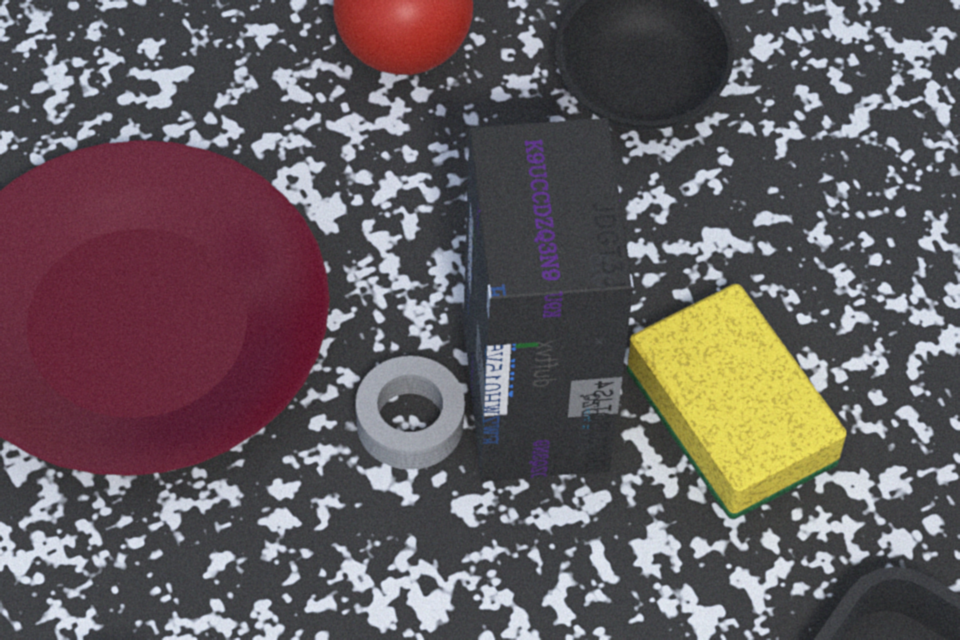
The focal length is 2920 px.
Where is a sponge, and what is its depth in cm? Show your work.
Position in the image: (735, 401)
Edge pixels: (675, 313), (795, 487)
Span in the image = sqrt((795 - 675)^2 + (487 - 313)^2) = 211 px
Actual span ≈ 10.2 cm
Depth = focal length * actual span / span in the image = 2920 * 10.2 / 211 = 141.2 cm
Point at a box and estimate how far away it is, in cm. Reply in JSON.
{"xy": [545, 297], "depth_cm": 126.8}
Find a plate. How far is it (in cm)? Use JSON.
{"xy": [151, 307], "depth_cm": 145.5}
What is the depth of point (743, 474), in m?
1.381
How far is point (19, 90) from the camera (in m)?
1.525
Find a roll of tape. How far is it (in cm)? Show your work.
Position in the image: (407, 382)
Edge pixels: (410, 356), (410, 469)
Span in the image = 469 - 356 = 113 px
Actual span ≈ 5.6 cm
Depth = focal length * actual span / span in the image = 2920 * 5.6 / 113 = 144.7 cm
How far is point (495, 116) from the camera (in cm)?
152.2
